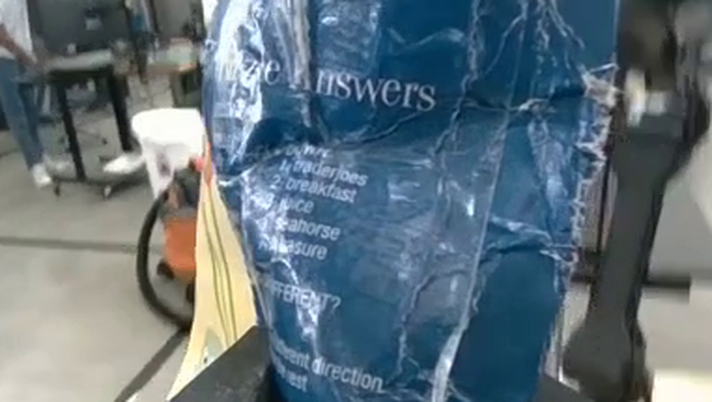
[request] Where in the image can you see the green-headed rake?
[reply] Not in this picture
[request] Give the pixel coordinates of a crumpled box.
[reply] 423,223
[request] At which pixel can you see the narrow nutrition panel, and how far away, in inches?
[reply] Not visible
